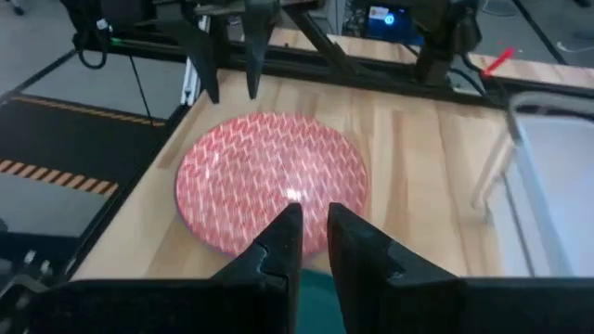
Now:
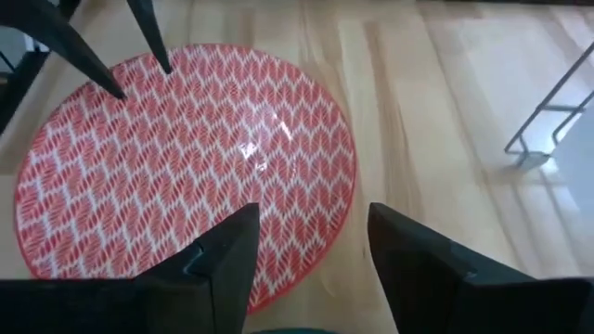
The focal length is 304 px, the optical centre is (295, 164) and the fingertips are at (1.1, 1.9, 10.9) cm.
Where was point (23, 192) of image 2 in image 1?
[180, 177]
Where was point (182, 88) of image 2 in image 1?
[268, 136]
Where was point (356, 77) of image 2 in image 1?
[380, 144]
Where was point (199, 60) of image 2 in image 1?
[280, 121]
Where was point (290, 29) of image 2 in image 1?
[341, 108]
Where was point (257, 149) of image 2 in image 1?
[308, 179]
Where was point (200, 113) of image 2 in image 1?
[276, 152]
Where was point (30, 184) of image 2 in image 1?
[183, 173]
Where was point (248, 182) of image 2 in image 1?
[300, 195]
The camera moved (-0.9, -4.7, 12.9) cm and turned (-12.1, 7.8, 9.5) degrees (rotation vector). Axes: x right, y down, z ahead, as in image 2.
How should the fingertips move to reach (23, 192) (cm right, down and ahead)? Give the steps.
In image 1: (180, 177)
Lens distortion: small
With the camera's turn undone = (180, 177) rotated by (12.1, -7.8, -9.5) degrees = (127, 135)
Disparity in x = 127 - 23 = 104 px
Pixels from centre = 127 - 295 = -168 px
Depth = (focal length * move right - pixels from centre * move ahead) / disparity = (304 * (-0.9) - (-168) * 12.9) / 104 = (-273.6 - (-2167.2)) / 104 = 1893.6 / 104 = 18.2 cm
Right of the camera ~ -16.5 cm
Down from the camera ~ 1.7 cm
Offset = (right, down, depth) - fingertips = (-16.5, 1.7, 18.2) - (1.1, 1.9, 10.9) = (-17.6, -0.2, 7.3) cm
Between the fingers? no
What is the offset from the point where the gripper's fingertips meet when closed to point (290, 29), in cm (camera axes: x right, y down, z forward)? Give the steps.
In image 1: (341, 108)
Lens distortion: small
With the camera's turn undone = (341, 108) rotated by (12.1, -7.8, -9.5) degrees = (285, 35)
Disparity in y = 35 - 29 = 6 px, too small to triangulate
Depth by eye ~ 30.8 cm
Right of the camera ~ -0.5 cm
Down from the camera ~ -13.9 cm
Offset = (right, down, depth) - fingertips = (-0.5, -13.9, 30.8) - (1.1, 1.9, 10.9) = (-1.6, -15.8, 19.9) cm
Between the fingers? no
